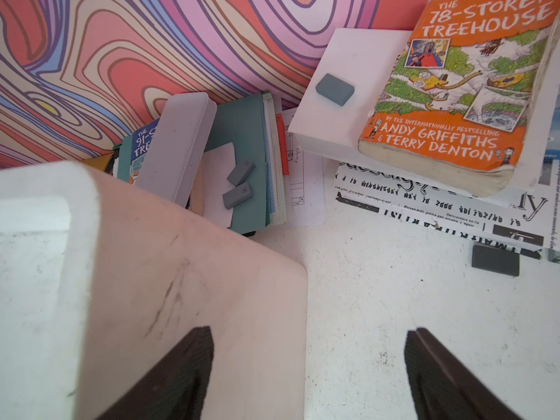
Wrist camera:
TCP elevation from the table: 0.232 metres
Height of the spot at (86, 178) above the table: 0.279 metres
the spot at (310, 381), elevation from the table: 0.000 metres
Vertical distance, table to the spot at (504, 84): 0.130 metres
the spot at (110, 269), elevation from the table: 0.268 metres
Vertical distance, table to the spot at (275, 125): 0.022 metres
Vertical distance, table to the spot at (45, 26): 0.208 metres
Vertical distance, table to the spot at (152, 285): 0.249 metres
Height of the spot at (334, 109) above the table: 0.092 metres
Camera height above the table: 0.336 metres
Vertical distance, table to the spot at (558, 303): 0.000 metres
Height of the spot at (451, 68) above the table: 0.125 metres
